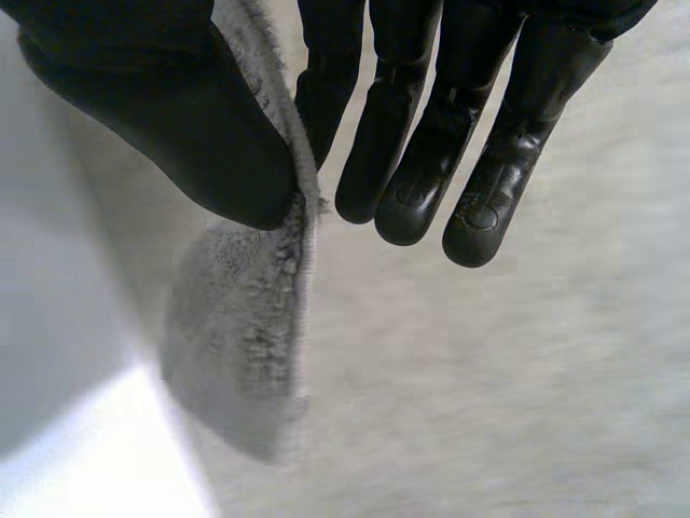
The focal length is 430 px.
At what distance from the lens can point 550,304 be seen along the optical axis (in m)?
0.582

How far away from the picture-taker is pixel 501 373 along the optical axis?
583 millimetres

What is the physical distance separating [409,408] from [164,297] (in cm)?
37.8

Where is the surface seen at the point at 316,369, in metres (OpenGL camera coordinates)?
(-0.035, -0.159, -0.593)

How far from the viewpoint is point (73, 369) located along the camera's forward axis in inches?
18.25

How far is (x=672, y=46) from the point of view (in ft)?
1.919

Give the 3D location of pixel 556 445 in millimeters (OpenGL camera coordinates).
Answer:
(295, -259, -575)

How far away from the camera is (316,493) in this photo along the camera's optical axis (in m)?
0.587

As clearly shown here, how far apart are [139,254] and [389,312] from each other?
36.5 centimetres

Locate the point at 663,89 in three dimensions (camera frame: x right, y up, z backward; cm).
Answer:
(44.7, 23.1, -58.3)

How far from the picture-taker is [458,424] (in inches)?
22.95

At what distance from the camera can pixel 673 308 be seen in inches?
22.51

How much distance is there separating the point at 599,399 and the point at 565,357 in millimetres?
73

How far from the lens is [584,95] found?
0.589 meters

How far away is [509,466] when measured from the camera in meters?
0.578

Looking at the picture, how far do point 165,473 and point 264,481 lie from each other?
5.28 inches

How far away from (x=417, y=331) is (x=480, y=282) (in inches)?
4.36

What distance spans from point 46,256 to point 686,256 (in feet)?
2.675
